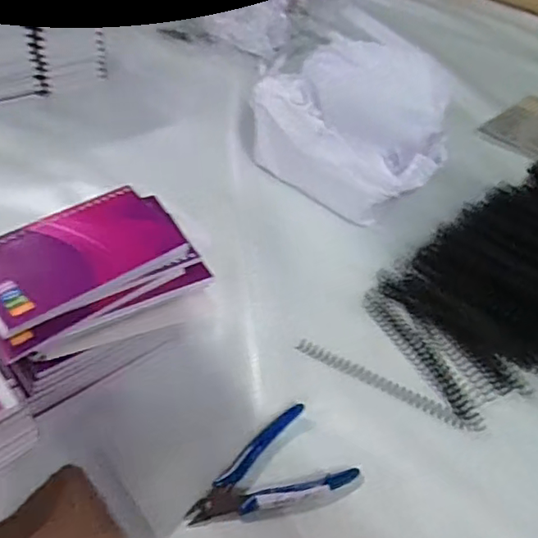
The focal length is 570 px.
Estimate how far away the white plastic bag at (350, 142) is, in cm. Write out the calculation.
Edges: (252, 103), (448, 103)
Actual span parallel to the image plane ≈ 23.2 cm
Apparent span = 448 − 252 = 196 px
Distance from the camera = focal length × actual span / apparent span = 570 × 23.2 / 196 = 67.5 cm
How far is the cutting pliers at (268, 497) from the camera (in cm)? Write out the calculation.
Edges: (185, 514), (304, 411)
Actual span parallel to the image plane ≈ 11.5 cm
Apparent span = √((304 − 185)² + (514 − 411)²) = 157 px
Distance from the camera = focal length × actual span / apparent span = 570 × 11.5 / 157 = 41.8 cm
